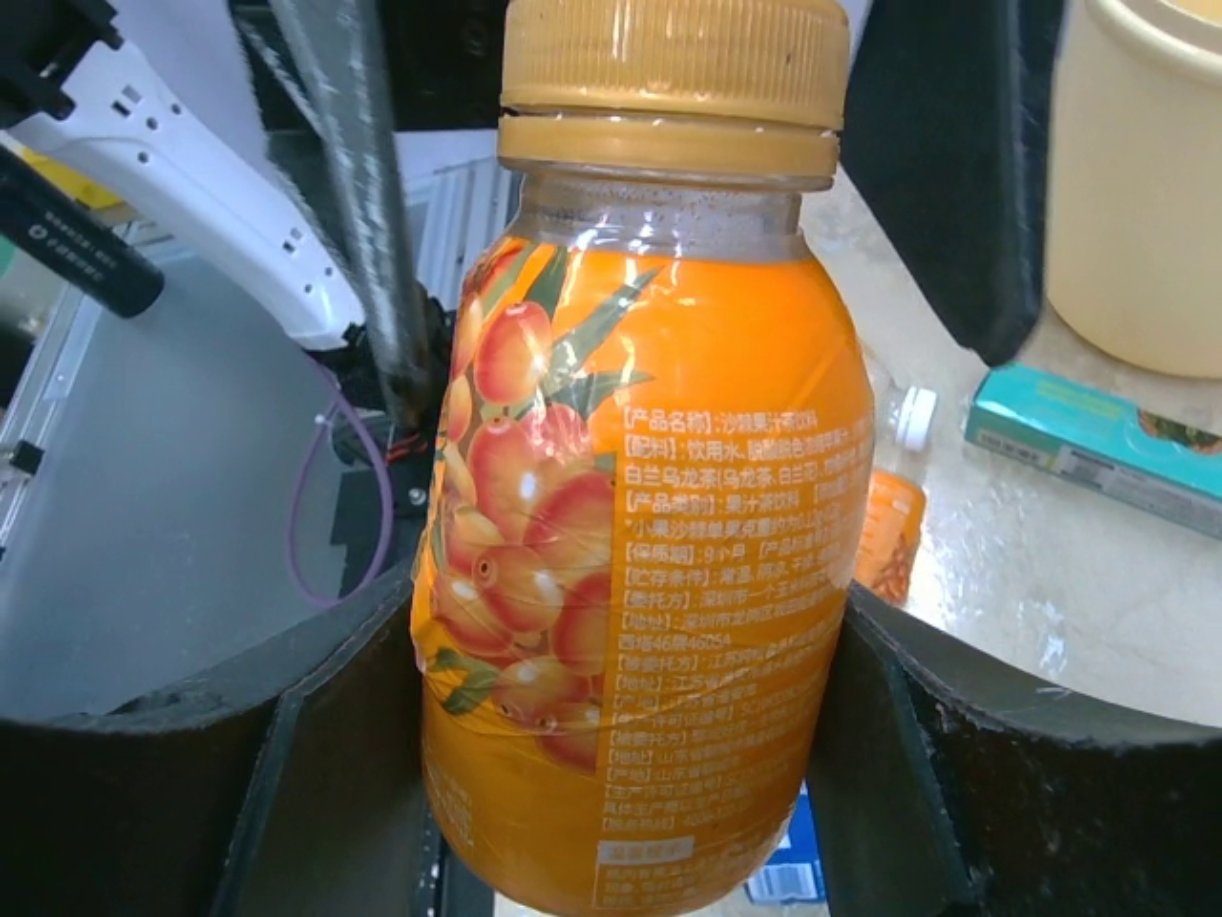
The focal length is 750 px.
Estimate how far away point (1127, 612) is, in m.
0.43
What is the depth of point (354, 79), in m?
0.09
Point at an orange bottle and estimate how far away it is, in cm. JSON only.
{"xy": [634, 564], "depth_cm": 8.0}
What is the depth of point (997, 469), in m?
0.49
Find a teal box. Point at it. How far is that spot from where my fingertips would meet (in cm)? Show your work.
Where the fingertips would meet: pixel (619, 560), depth ≈ 14.9 cm
Teal box: pixel (1089, 438), depth ≈ 43.4 cm
Forward = object depth - fingertip depth = 43.4 - 14.9 = 28.5 cm
Right of the fingertips ≈ 27.2 cm
Down from the fingertips ≈ -3.6 cm
Total distance = sqrt(forward^2 + right^2 + down^2) = sqrt(28.5^2 + 27.2^2 + (-3.6)^2) = 39.6 cm
